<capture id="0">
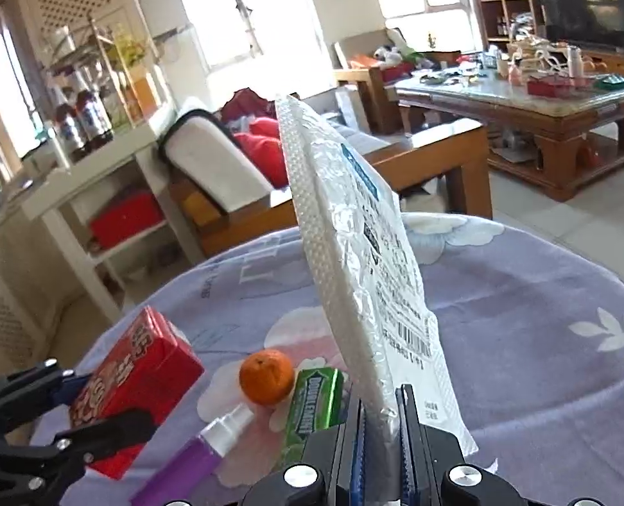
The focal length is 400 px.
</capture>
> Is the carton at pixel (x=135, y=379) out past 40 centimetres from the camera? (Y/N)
N
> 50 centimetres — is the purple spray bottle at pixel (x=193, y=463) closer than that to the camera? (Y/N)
Y
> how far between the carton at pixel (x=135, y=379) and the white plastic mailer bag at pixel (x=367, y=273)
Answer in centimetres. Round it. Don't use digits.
Twelve centimetres
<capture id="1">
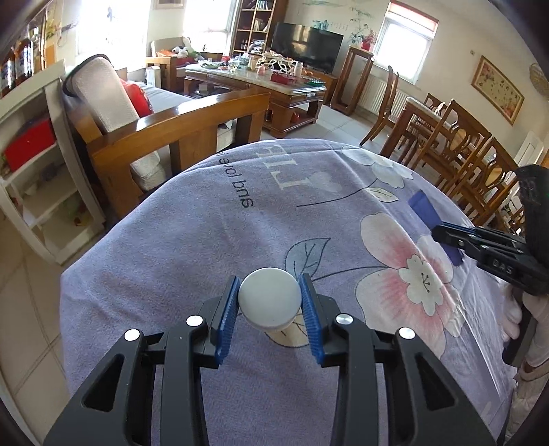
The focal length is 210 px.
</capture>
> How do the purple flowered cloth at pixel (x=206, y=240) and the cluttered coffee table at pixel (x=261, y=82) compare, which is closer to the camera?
The purple flowered cloth
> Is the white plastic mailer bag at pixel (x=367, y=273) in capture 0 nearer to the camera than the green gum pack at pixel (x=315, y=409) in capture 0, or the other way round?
The white plastic mailer bag
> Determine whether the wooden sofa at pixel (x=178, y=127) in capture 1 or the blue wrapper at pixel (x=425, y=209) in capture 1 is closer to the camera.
The blue wrapper
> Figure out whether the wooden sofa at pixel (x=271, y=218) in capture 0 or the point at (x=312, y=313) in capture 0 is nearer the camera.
The point at (x=312, y=313) in capture 0
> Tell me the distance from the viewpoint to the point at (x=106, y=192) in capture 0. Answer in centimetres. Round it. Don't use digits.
One hundred thirty-three centimetres
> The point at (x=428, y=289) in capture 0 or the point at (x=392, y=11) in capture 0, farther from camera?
The point at (x=392, y=11) in capture 0
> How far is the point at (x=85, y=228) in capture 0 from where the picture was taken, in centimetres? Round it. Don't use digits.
One hundred twenty-four centimetres
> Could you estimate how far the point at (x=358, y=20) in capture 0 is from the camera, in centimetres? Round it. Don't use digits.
Three hundred twenty-four centimetres
